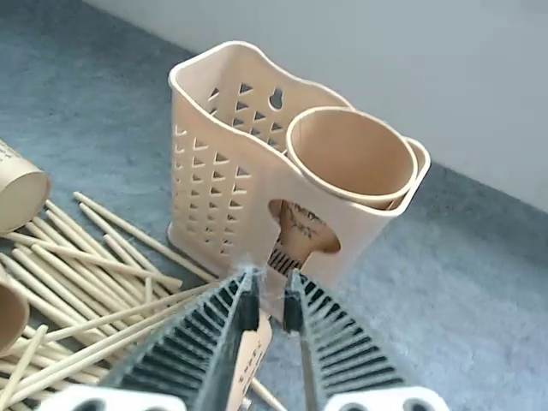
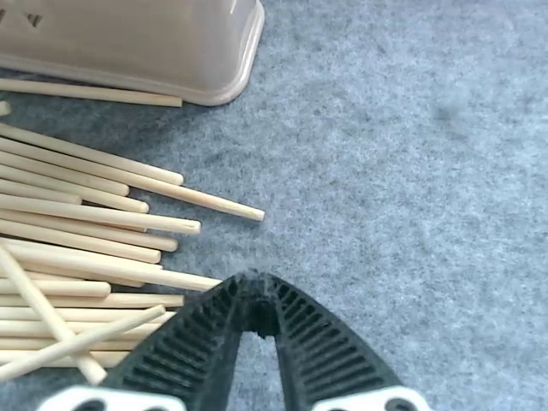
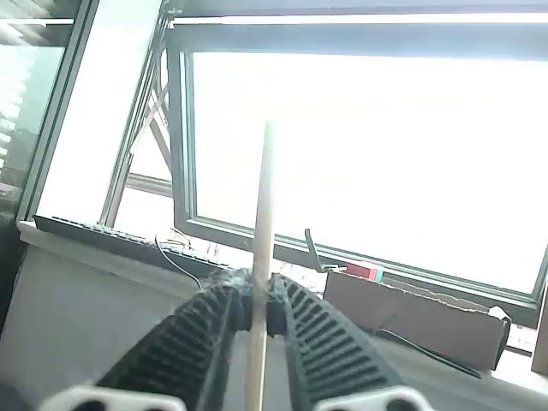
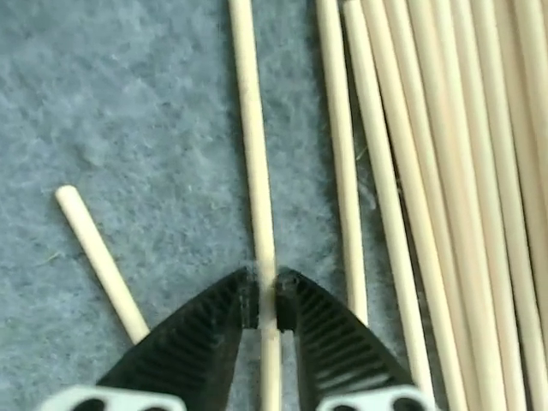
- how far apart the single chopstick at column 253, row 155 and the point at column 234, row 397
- 3.1 inches
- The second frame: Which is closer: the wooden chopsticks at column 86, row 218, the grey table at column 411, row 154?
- the wooden chopsticks
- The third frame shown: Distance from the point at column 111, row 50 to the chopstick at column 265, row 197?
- 28.6 inches
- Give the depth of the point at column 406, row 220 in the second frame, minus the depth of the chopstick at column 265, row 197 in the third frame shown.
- 1.9 inches
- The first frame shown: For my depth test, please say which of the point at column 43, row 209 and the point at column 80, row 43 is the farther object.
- the point at column 80, row 43
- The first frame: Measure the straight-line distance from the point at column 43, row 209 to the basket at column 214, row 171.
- 6.8 inches
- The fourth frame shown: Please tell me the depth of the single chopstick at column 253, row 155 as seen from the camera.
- 4.2 inches
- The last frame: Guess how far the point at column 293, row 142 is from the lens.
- 4.3 inches
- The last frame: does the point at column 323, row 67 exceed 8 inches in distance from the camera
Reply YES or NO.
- NO
